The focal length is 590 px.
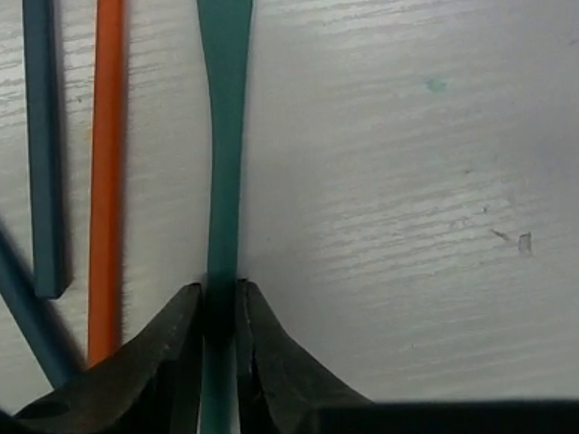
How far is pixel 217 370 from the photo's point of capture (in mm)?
151

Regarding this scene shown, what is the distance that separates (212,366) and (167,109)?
0.066 m

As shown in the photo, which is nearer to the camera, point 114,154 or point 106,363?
point 106,363

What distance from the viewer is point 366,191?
144 millimetres

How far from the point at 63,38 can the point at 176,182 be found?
1.67 inches

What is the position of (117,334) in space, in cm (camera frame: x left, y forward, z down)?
(4.5, 14.9, 3.0)

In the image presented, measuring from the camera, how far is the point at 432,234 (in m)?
0.147

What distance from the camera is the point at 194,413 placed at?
0.404 ft

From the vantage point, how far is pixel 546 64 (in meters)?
0.139

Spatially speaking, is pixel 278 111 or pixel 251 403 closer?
pixel 251 403

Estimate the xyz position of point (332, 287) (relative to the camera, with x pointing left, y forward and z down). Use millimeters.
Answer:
(-10, 149, 18)

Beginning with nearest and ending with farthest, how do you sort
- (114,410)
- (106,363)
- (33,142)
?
(114,410)
(106,363)
(33,142)

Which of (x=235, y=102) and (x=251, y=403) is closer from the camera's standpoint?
(x=251, y=403)

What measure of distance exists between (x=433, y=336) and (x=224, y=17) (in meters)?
0.094

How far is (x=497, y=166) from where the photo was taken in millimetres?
144

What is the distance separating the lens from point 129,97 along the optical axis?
136mm

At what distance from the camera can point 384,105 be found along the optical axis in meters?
0.139

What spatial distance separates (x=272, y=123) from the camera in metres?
0.139

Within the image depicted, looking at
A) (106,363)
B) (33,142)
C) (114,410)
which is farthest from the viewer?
(33,142)

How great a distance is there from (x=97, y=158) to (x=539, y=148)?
104 millimetres

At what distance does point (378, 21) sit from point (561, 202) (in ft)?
0.203

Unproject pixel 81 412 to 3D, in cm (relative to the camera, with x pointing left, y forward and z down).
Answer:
(2.6, 7.1, 2.4)
